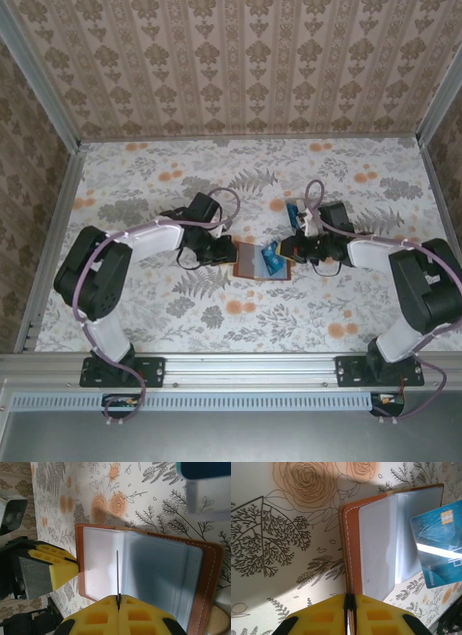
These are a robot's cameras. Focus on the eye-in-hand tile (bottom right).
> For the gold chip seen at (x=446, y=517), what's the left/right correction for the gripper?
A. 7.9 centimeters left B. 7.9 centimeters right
B
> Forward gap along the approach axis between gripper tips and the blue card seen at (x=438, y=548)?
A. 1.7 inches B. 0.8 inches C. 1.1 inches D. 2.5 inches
A
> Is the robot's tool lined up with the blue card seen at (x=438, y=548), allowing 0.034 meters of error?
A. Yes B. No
B
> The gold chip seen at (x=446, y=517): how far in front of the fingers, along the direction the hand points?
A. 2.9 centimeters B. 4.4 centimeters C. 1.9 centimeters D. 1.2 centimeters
B
